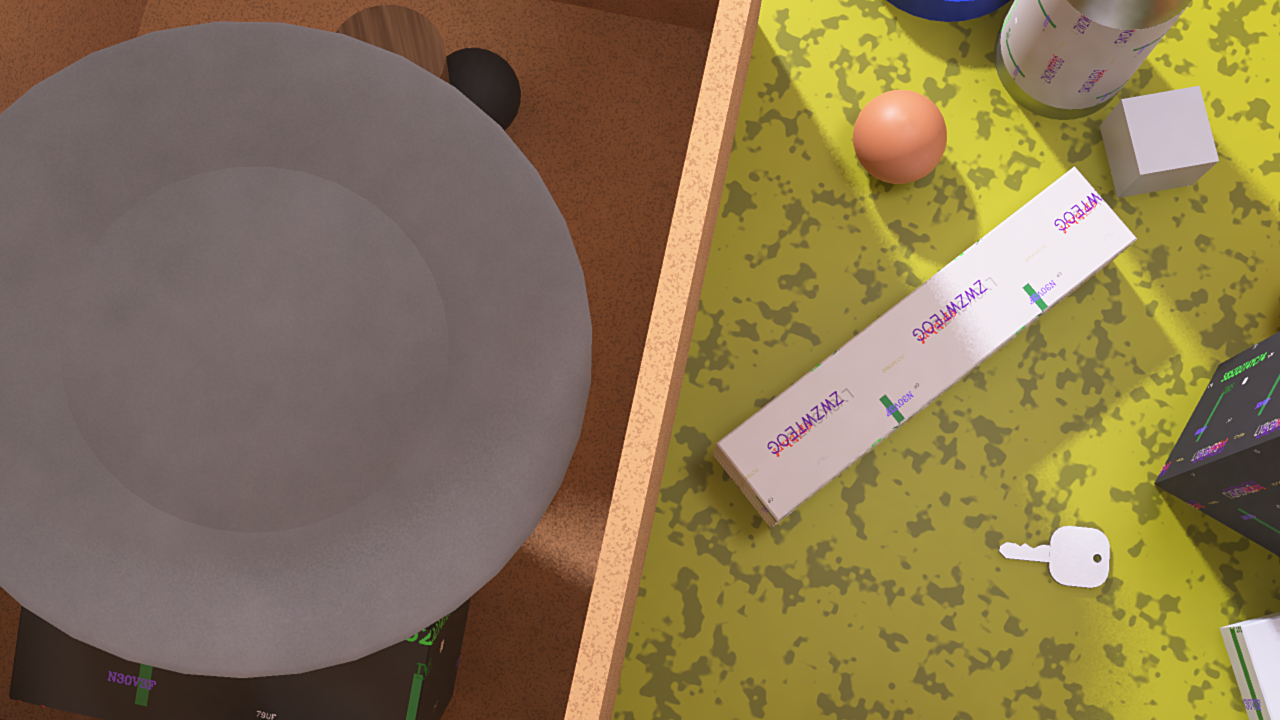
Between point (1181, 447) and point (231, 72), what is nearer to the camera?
point (231, 72)

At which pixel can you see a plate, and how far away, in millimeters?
(273, 349), 546 millimeters

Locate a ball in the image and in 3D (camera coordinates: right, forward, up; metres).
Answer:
[900, 136], at (0.116, 0.718, 0.100)

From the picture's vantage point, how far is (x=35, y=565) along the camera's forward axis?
0.533 meters

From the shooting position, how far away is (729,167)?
75.9 centimetres

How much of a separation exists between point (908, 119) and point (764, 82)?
0.082m

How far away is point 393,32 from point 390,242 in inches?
7.13

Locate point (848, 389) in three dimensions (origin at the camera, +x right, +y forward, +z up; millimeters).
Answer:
(91, 699, -13)

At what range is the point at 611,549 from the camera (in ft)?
1.660

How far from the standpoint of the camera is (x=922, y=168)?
728 mm

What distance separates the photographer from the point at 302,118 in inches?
20.54

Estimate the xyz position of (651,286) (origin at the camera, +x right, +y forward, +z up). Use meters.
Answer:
(0.005, 0.745, 0.034)

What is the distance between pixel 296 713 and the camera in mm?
616

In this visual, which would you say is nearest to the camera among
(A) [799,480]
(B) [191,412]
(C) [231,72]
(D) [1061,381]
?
(C) [231,72]

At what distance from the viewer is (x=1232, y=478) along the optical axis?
0.658 m

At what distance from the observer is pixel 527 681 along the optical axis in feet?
2.334

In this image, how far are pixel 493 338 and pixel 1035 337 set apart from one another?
0.298m

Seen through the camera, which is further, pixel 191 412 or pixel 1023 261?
pixel 1023 261

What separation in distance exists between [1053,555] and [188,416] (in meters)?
0.387
